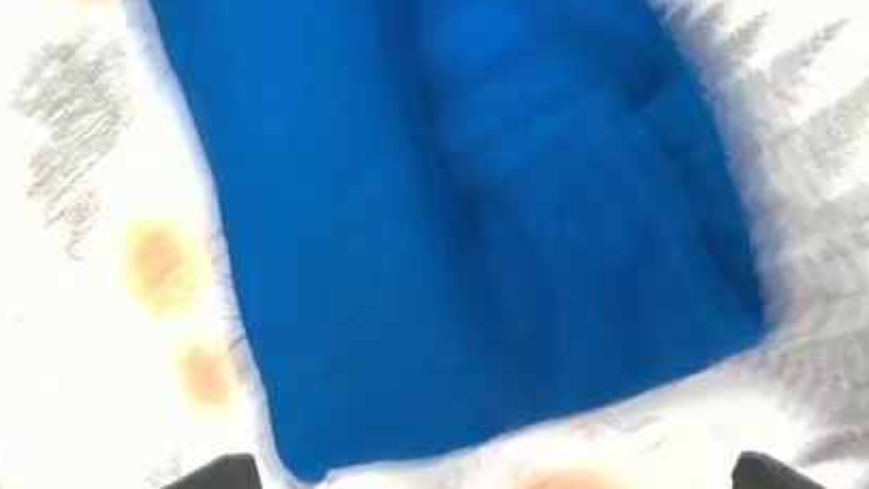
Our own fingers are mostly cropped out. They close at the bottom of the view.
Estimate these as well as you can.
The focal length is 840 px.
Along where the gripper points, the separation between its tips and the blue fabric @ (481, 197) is 0.109 m.
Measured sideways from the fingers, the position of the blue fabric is 0.005 m left.
